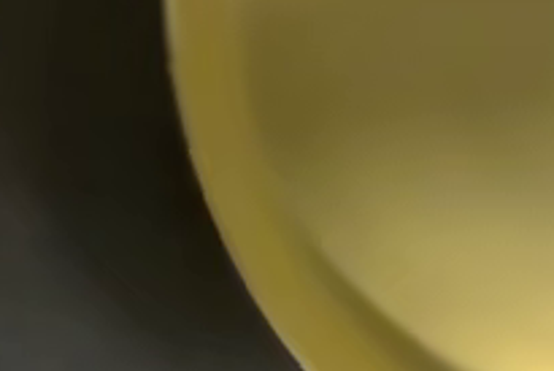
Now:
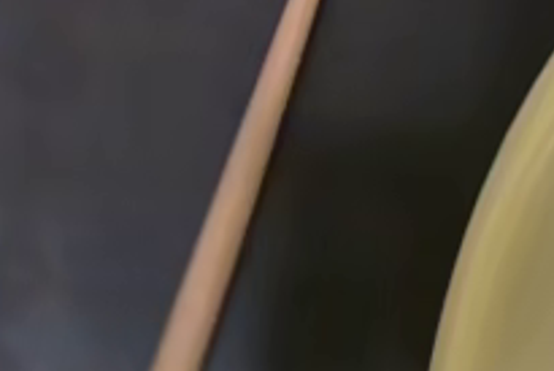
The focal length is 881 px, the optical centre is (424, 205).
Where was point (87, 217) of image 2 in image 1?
out of view
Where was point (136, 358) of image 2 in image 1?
out of view
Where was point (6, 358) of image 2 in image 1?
out of view
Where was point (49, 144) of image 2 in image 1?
out of view
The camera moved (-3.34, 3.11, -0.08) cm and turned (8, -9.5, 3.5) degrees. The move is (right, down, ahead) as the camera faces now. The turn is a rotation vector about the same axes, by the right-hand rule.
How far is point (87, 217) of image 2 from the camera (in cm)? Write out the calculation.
Same point in image 1: out of view, so can't triangulate
Depth by eye ≈ 14.2 cm
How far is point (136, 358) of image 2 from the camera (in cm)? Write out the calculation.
Same point in image 1: out of view, so can't triangulate
Depth by eye ≈ 14.0 cm
